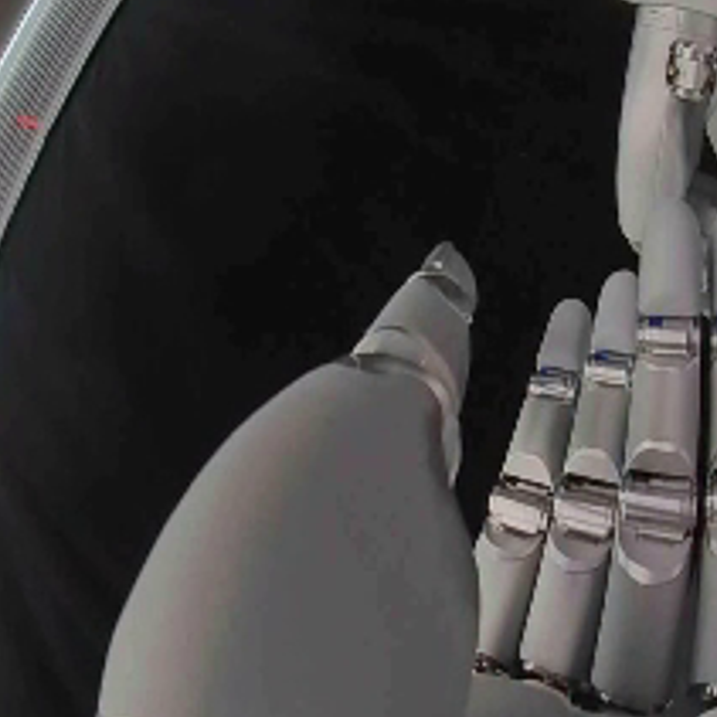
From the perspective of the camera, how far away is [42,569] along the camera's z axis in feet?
2.585

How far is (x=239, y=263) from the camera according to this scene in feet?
2.508

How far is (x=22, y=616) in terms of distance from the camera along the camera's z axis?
30.94 inches

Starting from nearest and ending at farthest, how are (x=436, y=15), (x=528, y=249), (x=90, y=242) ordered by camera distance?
1. (x=528, y=249)
2. (x=436, y=15)
3. (x=90, y=242)

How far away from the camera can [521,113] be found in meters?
0.660

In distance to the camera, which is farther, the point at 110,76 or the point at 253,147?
the point at 110,76

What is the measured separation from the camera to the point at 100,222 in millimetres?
927

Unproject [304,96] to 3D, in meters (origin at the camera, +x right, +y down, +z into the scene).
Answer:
(-0.106, -0.382, 0.804)

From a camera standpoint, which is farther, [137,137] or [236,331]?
[137,137]

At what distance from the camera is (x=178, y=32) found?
1000 millimetres

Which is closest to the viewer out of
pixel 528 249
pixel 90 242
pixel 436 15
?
pixel 528 249

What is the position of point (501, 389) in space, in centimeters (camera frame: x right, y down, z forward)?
(18.8, 3.2, 59.2)

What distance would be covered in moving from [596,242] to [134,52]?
45.12 inches

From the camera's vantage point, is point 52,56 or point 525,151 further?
point 52,56

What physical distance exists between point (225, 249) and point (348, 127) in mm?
264

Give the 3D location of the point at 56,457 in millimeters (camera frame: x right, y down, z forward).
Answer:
(-616, 145, 831)

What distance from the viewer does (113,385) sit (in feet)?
2.653

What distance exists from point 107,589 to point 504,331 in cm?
74.7

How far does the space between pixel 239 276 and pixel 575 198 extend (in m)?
0.534

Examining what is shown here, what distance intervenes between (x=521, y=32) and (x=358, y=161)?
335 millimetres

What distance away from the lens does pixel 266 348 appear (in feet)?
2.338

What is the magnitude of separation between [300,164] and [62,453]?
2.091 feet

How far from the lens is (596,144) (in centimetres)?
61.1
